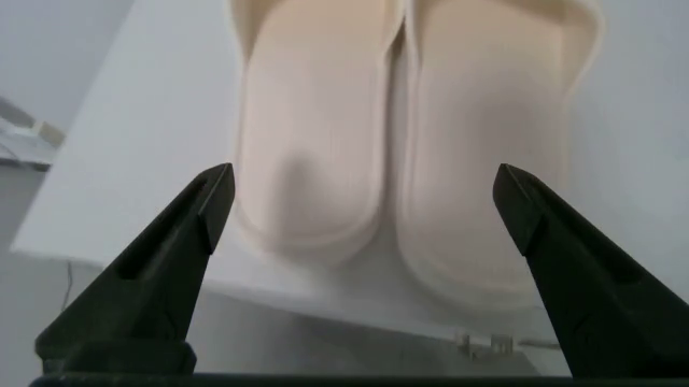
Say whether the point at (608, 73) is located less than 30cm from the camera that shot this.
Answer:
Yes.
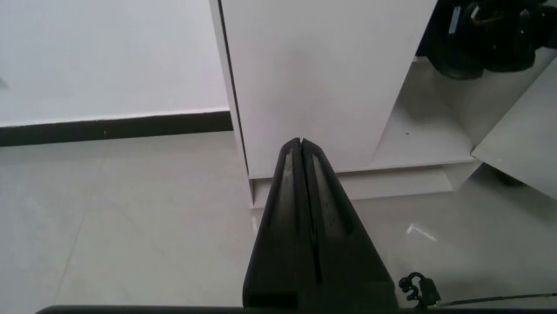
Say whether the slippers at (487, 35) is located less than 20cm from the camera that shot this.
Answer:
No.
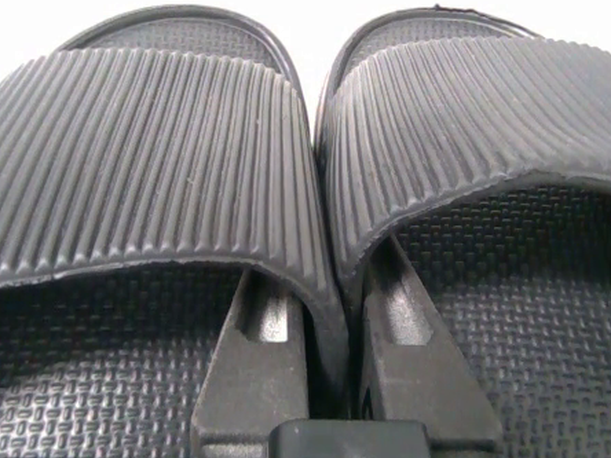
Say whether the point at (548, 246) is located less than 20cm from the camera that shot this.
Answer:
Yes.
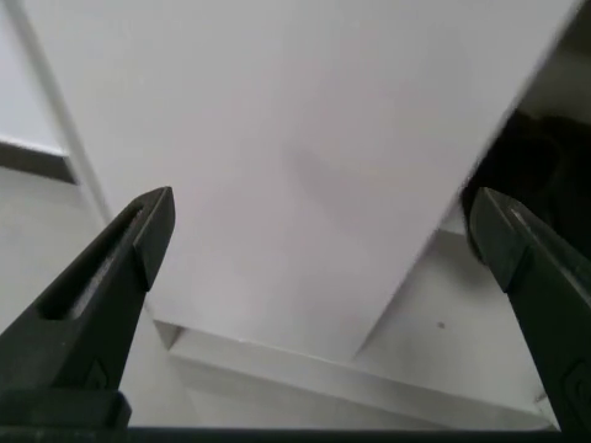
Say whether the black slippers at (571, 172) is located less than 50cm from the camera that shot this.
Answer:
Yes.
